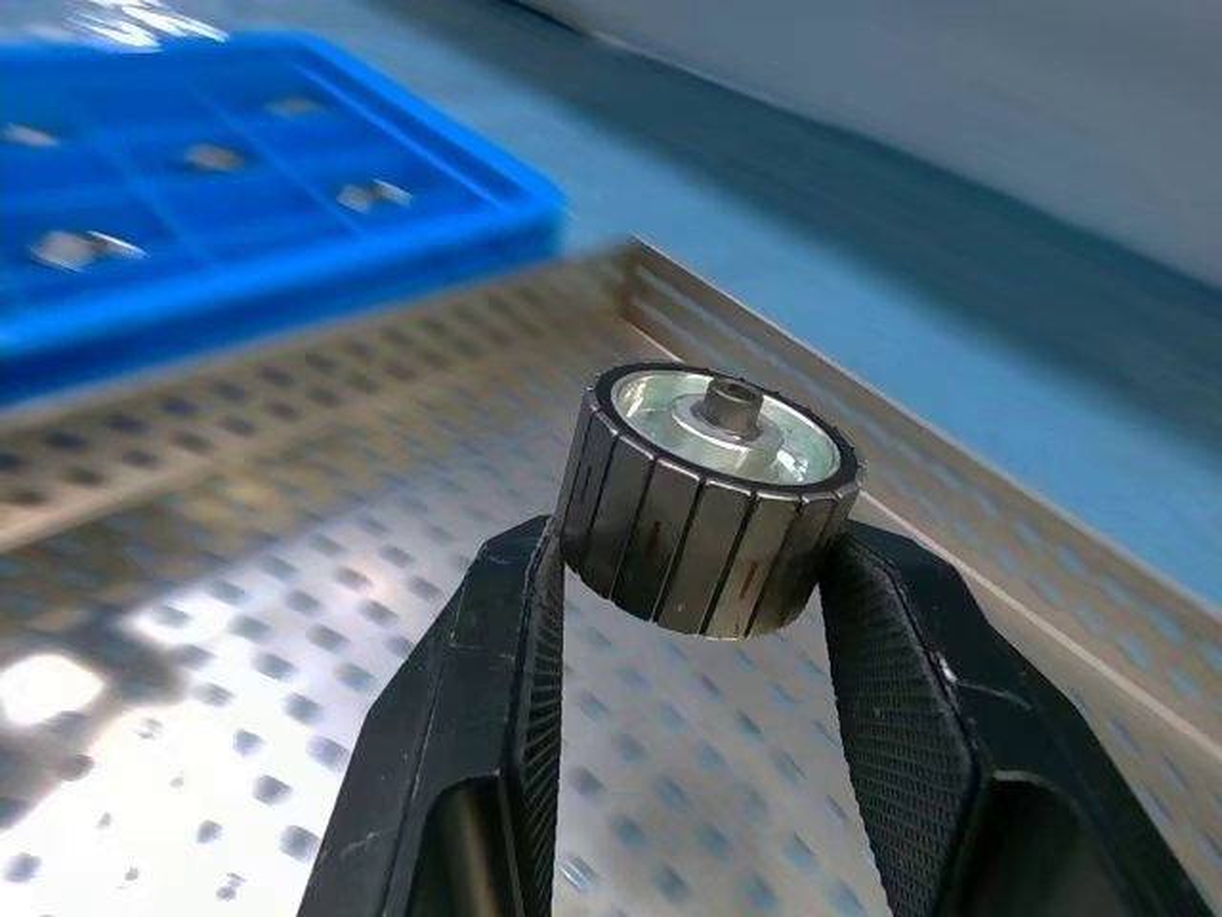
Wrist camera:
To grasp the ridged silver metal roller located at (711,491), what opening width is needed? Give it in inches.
1.3 in
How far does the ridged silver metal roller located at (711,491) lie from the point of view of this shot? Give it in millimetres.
The ridged silver metal roller located at (711,491) sits about 81 mm away.
